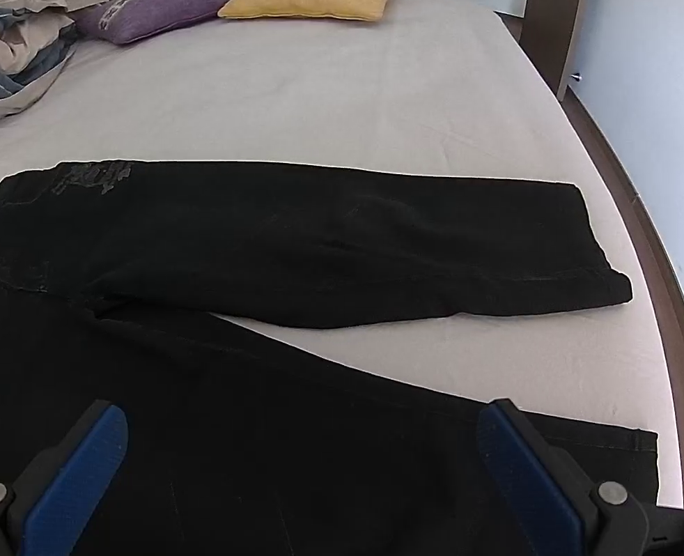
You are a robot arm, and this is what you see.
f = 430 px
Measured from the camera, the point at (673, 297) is 1.11 meters away.
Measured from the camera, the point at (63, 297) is 0.35 meters away.
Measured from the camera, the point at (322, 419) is 0.29 meters away.
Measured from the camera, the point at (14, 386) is 0.28 meters away.
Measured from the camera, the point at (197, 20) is 0.93 meters away.
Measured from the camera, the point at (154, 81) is 0.68 meters away.
